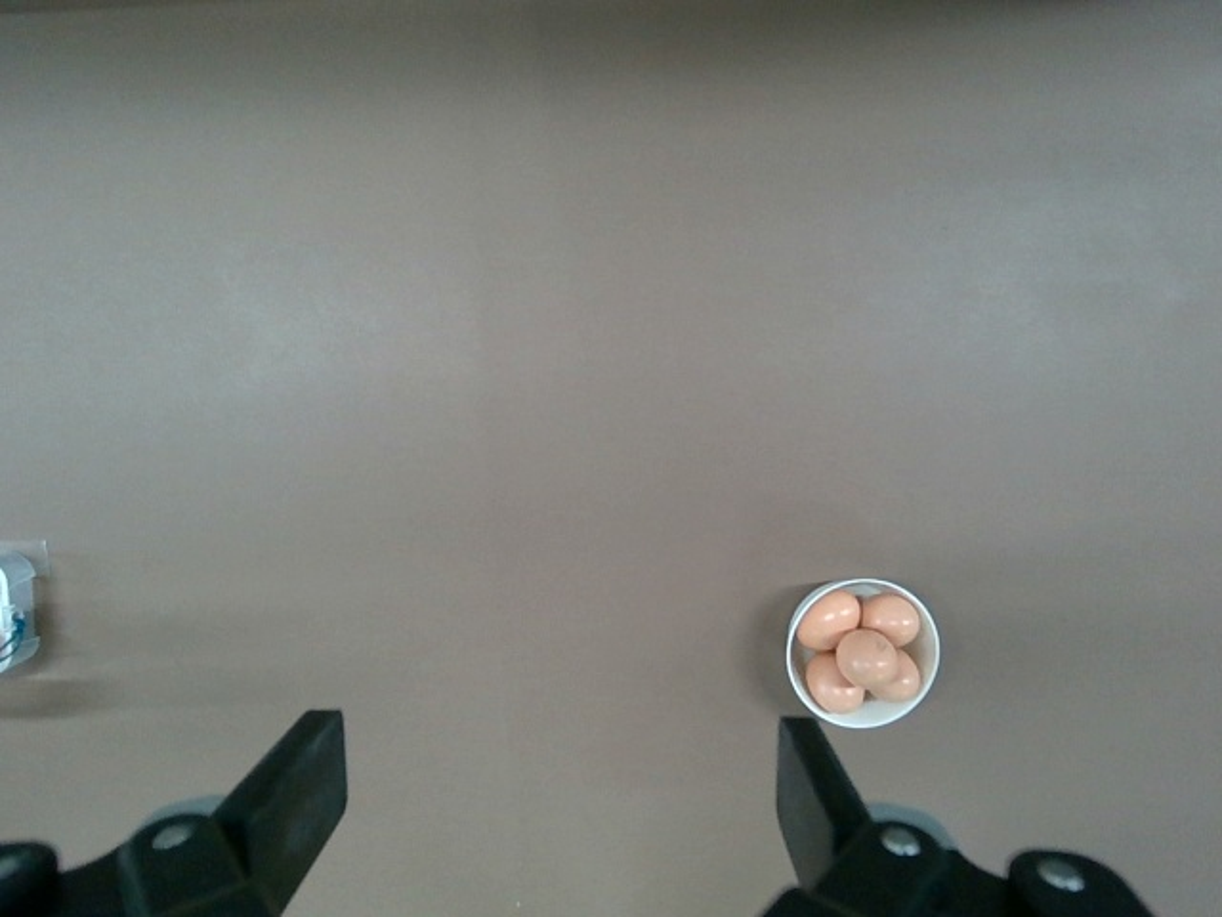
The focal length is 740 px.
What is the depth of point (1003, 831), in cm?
62.4
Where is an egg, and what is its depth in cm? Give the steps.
Pixel: (833, 616)
Edge pixels: (802, 645), (854, 597)
Apparent size = sqrt((854 - 802)^2 + (645 - 597)^2) = 71 px
Actual size ≈ 5.5 cm
Distance from the camera = focal length * actual size / apparent size = 740 * 5.5 / 71 = 57.3 cm
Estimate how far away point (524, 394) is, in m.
0.601
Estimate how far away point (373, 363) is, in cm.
60.0
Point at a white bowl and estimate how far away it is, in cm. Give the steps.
Pixel: (875, 711)
Edge pixels: (787, 653), (938, 653)
Apparent size = 938 - 787 = 151 px
Actual size ≈ 11.6 cm
Distance from the camera = focal length * actual size / apparent size = 740 * 11.6 / 151 = 56.8 cm
